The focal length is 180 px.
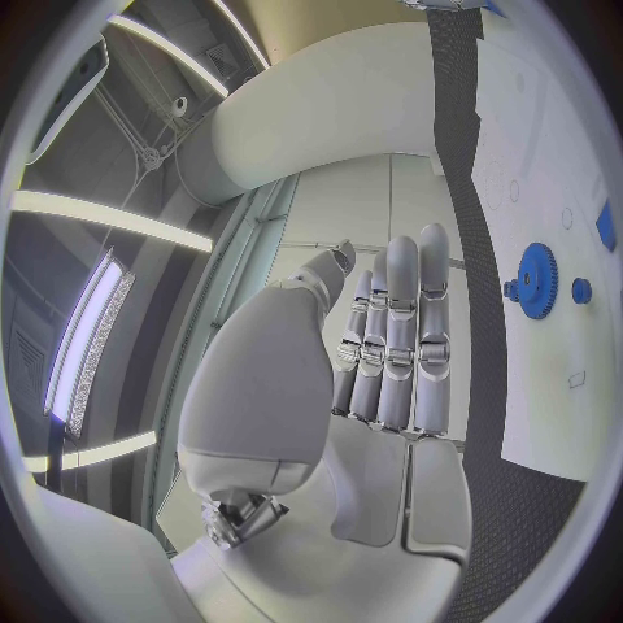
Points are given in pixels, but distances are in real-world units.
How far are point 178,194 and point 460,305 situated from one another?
2.492 m

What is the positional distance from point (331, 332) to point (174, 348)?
1.251 metres

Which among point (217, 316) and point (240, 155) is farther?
point (217, 316)

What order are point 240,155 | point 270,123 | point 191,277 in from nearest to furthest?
1. point 270,123
2. point 240,155
3. point 191,277

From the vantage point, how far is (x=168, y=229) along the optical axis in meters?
0.939

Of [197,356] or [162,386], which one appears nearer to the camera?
[162,386]

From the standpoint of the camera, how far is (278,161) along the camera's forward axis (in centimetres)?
119.4

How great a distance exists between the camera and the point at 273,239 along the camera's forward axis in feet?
6.354

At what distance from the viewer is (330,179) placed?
1530 mm

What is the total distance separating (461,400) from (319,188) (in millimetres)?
1727

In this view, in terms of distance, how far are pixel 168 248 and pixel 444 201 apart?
2.466m

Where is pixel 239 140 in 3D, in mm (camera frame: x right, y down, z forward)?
(-584, -1068, 1059)

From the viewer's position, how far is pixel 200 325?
1.442m

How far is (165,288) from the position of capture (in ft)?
4.200

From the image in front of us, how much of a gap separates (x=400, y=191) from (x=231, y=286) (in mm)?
1807

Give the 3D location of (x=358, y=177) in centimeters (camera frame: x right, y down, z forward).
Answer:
(41.0, -100.3, 143.1)

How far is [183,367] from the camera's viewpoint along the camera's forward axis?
1260 mm

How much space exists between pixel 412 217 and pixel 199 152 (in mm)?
1840

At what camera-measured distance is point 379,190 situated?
4.300 feet

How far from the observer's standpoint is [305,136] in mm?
998

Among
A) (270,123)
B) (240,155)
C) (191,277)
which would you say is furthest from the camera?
(191,277)

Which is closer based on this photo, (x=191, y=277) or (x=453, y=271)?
(x=453, y=271)

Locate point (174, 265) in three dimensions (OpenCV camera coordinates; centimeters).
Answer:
(-134.9, -36.1, 137.0)
